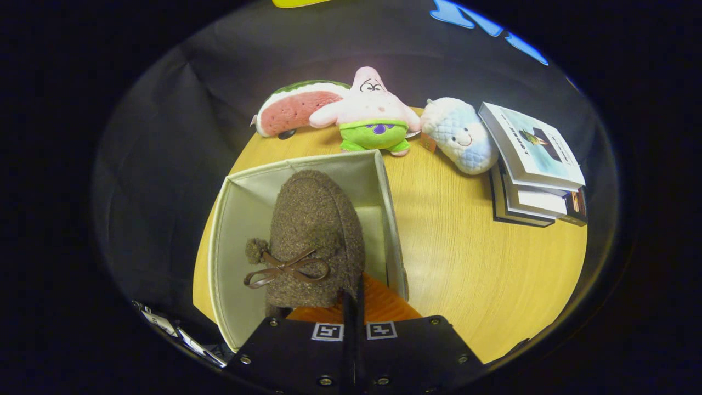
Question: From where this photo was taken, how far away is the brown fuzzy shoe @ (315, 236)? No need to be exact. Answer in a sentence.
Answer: Seen from the camera, the brown fuzzy shoe @ (315, 236) lies at a depth of 0.12 m.

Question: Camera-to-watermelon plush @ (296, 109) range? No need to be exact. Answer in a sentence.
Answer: From the viewpoint of this photo, the watermelon plush @ (296, 109) is 0.34 m away.

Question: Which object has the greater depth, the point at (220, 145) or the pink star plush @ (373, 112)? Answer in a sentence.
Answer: Given the point at (220, 145) and the pink star plush @ (373, 112), the farther one from the lens is the point at (220, 145).

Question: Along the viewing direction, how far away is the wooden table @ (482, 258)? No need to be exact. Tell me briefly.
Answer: The depth of the wooden table @ (482, 258) is 0.24 m.

